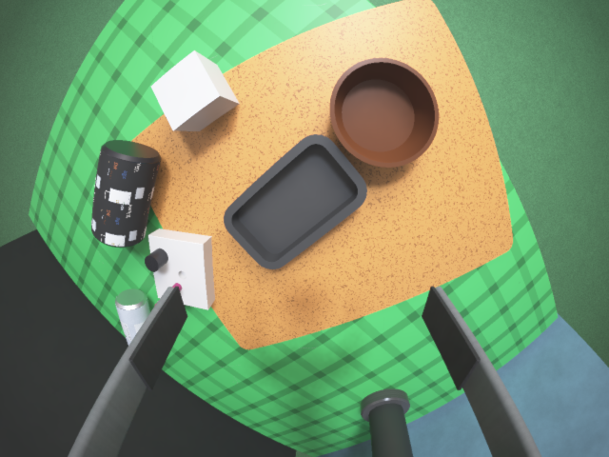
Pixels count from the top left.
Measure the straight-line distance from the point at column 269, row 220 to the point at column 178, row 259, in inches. 4.8
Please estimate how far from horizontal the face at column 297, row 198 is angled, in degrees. 0
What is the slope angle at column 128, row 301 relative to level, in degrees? 89
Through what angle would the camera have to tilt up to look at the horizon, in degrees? 71
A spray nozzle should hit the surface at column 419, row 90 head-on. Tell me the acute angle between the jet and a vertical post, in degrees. 78
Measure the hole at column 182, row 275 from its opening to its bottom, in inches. 0.3
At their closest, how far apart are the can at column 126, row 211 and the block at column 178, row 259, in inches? 0.2
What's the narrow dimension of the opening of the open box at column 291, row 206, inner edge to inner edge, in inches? 2.6
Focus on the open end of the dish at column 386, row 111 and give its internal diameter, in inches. 3.6
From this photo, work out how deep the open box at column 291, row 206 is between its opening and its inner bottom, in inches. 0.8
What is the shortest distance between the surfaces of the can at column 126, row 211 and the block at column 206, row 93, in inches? 1.8
